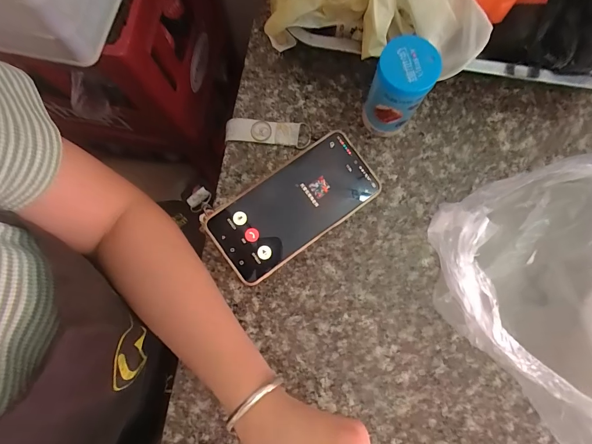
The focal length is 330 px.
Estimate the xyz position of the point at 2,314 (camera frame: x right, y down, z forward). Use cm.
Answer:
(-17.2, 5.4, 19.6)

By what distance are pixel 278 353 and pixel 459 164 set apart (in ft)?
0.87

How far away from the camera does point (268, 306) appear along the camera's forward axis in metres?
0.32

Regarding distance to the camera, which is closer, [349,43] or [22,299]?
[22,299]

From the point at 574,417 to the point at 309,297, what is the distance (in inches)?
7.91

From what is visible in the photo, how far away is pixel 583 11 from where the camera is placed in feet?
0.94

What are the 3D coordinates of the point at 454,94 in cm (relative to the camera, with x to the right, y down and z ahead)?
(16.9, -13.6, 35.7)

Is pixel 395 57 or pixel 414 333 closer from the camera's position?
pixel 395 57

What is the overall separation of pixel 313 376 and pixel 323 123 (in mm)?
253

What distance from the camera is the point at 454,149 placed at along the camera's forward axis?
0.35 m

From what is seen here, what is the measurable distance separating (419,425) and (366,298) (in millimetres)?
120

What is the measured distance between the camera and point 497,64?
307 millimetres

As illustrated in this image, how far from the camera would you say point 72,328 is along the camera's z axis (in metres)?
0.20

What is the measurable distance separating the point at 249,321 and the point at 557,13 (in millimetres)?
387

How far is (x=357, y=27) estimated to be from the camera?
0.33 metres

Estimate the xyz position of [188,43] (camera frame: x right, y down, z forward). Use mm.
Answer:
(-168, -278, 519)

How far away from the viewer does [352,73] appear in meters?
0.37

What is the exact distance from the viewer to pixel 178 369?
1.023 feet

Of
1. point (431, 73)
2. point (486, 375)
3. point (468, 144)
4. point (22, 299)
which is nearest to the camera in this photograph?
point (22, 299)

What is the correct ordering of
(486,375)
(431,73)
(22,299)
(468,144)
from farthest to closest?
1. (468,144)
2. (486,375)
3. (431,73)
4. (22,299)

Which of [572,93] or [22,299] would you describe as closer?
[22,299]

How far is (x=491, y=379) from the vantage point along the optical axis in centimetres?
30.7

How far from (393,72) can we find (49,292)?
295 mm
